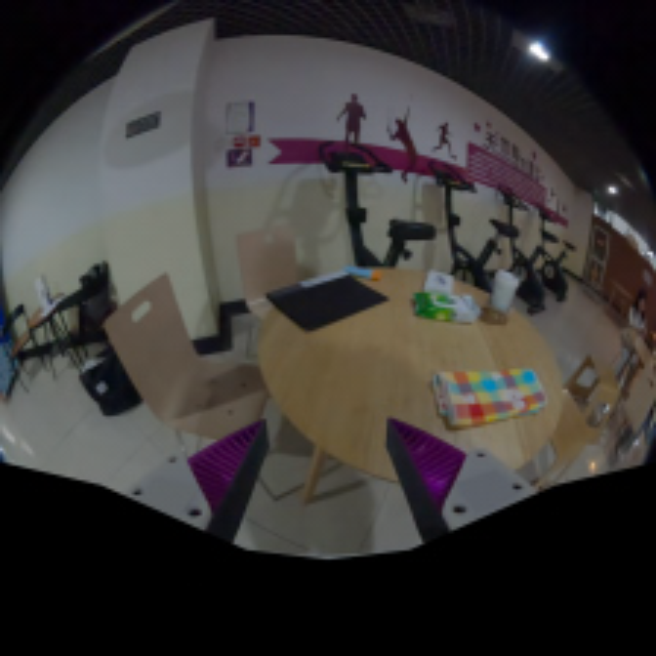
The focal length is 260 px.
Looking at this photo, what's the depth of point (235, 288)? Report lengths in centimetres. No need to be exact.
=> It's 222 cm away.
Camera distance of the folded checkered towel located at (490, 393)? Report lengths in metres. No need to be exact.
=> 0.45 m.
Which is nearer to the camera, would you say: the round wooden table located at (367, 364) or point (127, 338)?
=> That's the round wooden table located at (367, 364).
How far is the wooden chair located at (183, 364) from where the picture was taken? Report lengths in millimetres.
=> Roughly 946 mm from the viewpoint.
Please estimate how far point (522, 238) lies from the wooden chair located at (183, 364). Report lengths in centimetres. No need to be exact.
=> Around 470 cm, point to point.
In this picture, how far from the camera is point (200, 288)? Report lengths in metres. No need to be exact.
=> It's roughly 1.57 m from the lens.
